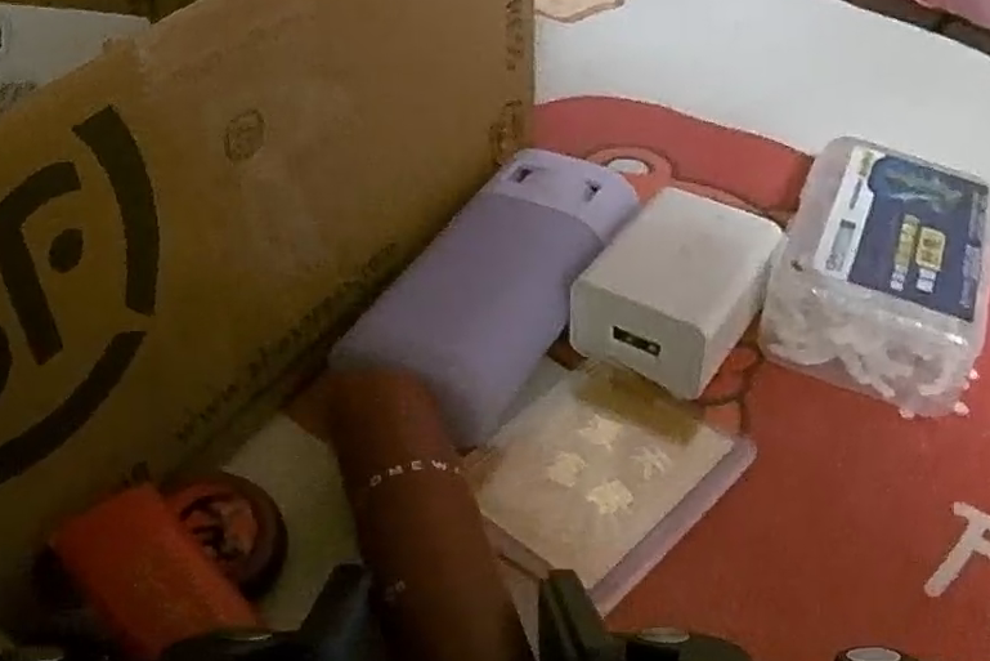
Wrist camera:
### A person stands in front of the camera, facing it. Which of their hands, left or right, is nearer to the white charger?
Left.

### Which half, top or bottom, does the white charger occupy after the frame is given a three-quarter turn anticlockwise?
Bottom.

